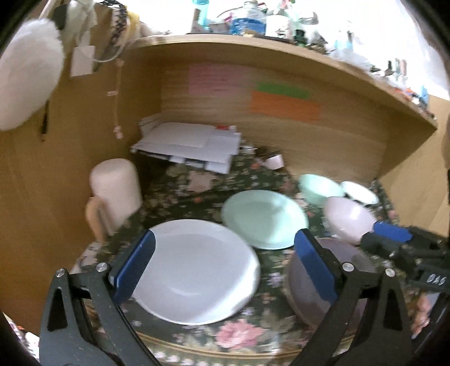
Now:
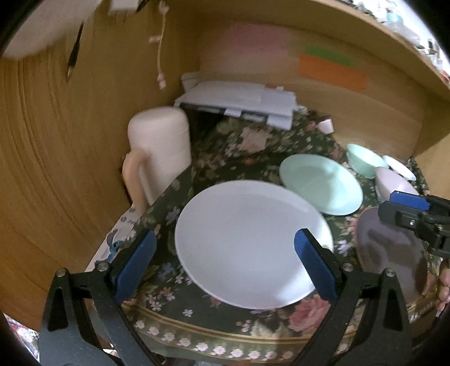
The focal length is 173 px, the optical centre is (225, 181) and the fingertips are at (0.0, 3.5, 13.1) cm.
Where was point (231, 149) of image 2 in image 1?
[181, 190]
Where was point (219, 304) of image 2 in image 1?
[158, 319]
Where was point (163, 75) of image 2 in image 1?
[119, 127]
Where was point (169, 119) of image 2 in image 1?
[120, 170]
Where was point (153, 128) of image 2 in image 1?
[108, 179]
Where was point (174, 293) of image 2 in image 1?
[127, 307]
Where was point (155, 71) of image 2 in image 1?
[112, 123]
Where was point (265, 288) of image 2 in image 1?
[196, 309]
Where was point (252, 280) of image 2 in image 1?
[183, 302]
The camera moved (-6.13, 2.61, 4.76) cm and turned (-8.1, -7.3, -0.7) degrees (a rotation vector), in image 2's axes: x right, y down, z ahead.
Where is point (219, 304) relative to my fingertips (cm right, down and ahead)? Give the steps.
Match in image 1: (158, 319)
Lens distortion: too large to triangulate
Depth ≈ 15.1 cm
Right of the camera ≈ -0.6 cm
Down from the camera ≈ 13.1 cm
Offset = (right, down, depth) - fingertips = (-0.6, 13.1, 15.1) - (0.0, 3.5, 13.1) = (-0.6, 9.6, 2.0) cm
Between the fingers? no
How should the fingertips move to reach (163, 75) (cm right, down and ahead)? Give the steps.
Match in image 1: (119, 127)
Lens distortion: too large to triangulate
Depth ≈ 23.5 cm
Right of the camera ≈ -10.3 cm
Down from the camera ≈ -17.7 cm
Offset = (right, down, depth) - fingertips = (-10.3, -17.7, 23.5) - (0.0, 3.5, 13.1) = (-10.3, -21.2, 10.4) cm
Between the fingers? no
